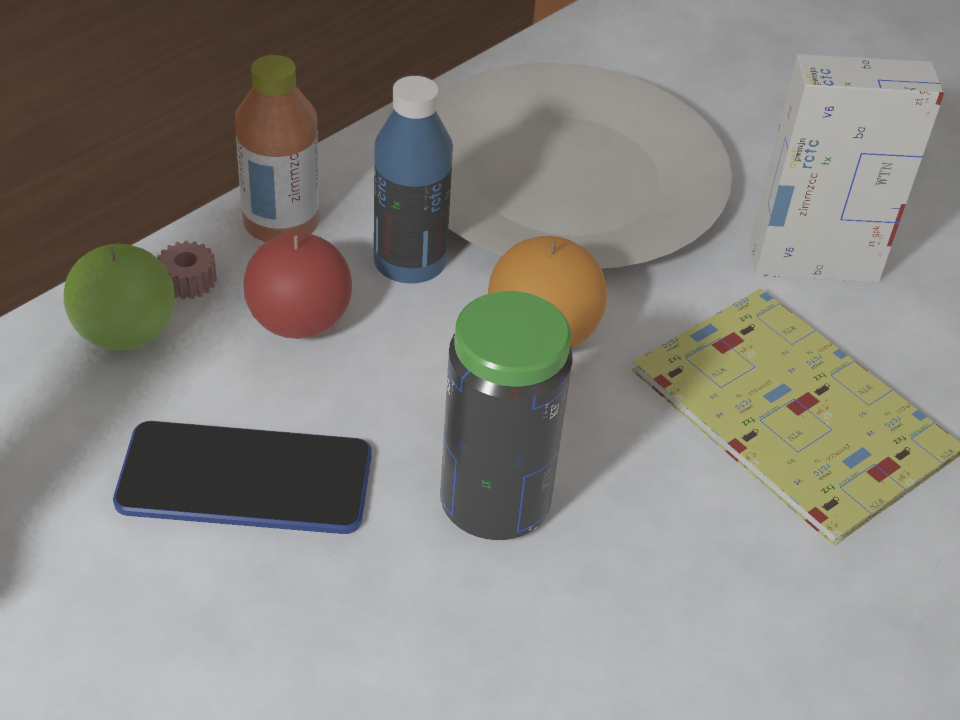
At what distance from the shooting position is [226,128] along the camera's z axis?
5.331 feet

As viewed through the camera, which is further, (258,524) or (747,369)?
(747,369)

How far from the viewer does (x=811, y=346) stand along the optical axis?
1025 mm

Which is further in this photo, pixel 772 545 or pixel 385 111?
pixel 385 111

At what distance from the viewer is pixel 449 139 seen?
39.37 inches

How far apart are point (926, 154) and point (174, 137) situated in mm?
791

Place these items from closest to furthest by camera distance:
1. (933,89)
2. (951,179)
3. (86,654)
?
(86,654)
(933,89)
(951,179)

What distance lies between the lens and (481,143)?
1174 mm

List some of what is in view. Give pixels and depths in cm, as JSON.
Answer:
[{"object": "bottle", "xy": [277, 153], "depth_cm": 102.2}, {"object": "box", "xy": [843, 166], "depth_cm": 101.3}]

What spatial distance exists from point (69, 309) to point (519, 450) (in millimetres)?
331

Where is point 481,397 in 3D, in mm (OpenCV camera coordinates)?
(1, 21, 809)

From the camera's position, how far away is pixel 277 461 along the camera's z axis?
3.036ft

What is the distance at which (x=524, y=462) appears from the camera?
84.5 centimetres

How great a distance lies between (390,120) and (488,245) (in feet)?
0.429

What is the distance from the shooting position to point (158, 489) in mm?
904

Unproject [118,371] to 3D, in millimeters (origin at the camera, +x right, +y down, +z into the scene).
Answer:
(-243, 8, 983)

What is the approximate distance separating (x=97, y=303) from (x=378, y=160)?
21.1 cm

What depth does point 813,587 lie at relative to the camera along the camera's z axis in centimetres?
89.2
